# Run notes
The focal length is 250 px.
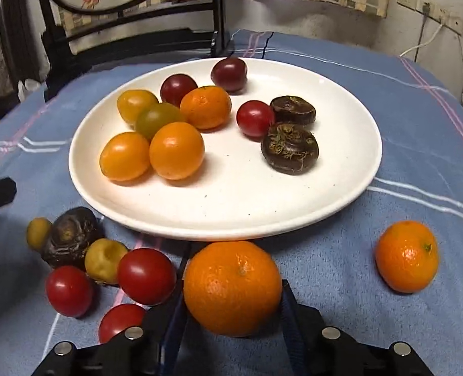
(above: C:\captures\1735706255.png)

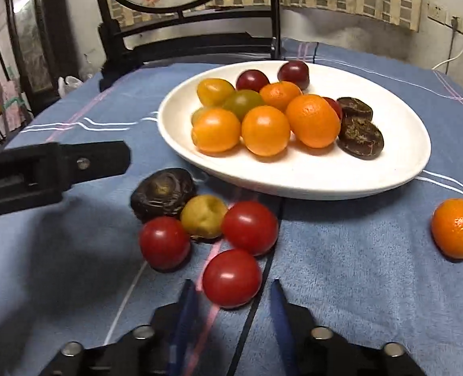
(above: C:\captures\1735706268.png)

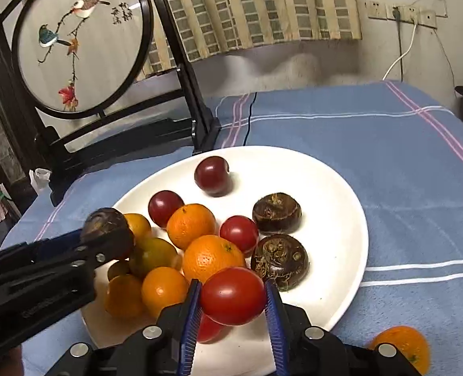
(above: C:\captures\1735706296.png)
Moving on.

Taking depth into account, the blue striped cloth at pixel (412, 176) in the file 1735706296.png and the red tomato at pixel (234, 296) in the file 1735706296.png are 25 centimetres apart.
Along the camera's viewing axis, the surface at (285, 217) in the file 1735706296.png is 20 centimetres out.
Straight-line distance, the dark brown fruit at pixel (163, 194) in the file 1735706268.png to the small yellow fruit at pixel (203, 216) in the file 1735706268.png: 4 centimetres.
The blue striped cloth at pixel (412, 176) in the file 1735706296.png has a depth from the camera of 23 centimetres.
